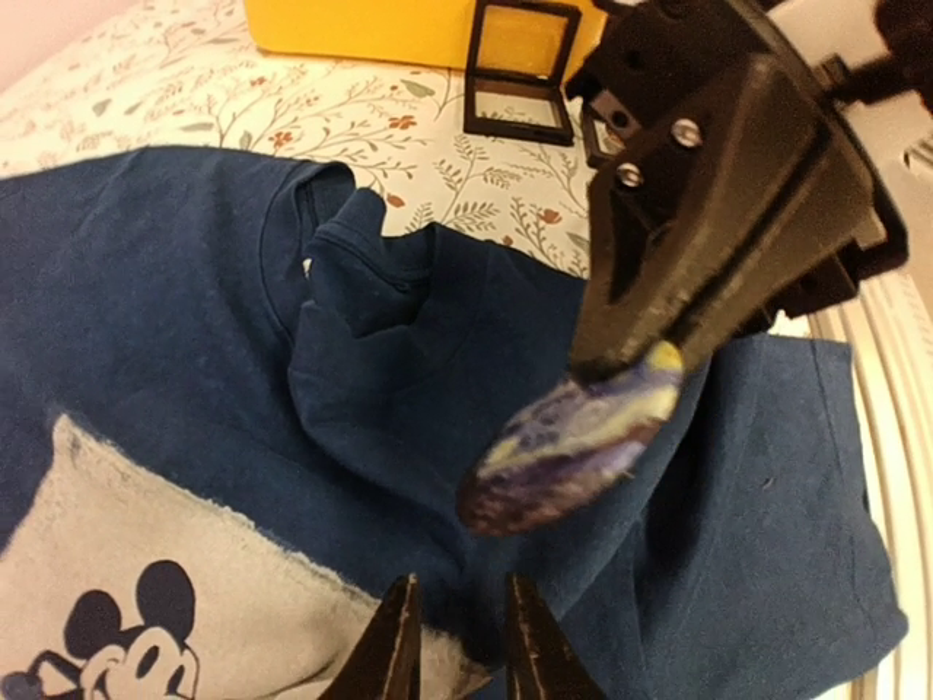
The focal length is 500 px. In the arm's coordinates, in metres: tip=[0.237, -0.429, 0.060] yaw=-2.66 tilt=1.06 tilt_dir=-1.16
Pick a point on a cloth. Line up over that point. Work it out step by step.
Cloth: pixel (254, 387)
Where the gripper would land: (444, 612)
Gap right in the image: about -0.072 m
Gap up in the image: about 0.075 m
Image right, in the arm's axes = (cos(yaw), sin(yaw)) = (cos(-2.66), sin(-2.66)) = (-0.886, -0.463)
Image up, in the arm's axes = (-sin(yaw), cos(yaw)) = (0.463, -0.886)
Move = gap right * image right + gap up * image up = -0.072 * (-0.886, -0.463) + 0.075 * (0.463, -0.886) = (0.099, -0.033) m
New position = tip + move = (0.237, -0.429) + (0.099, -0.033) = (0.336, -0.462) m
Length of the move = sqrt(0.099^2 + (-0.033)^2) = 0.104 m
Lined up to begin with (within 0.02 m)? 0.104 >= 0.02, so no
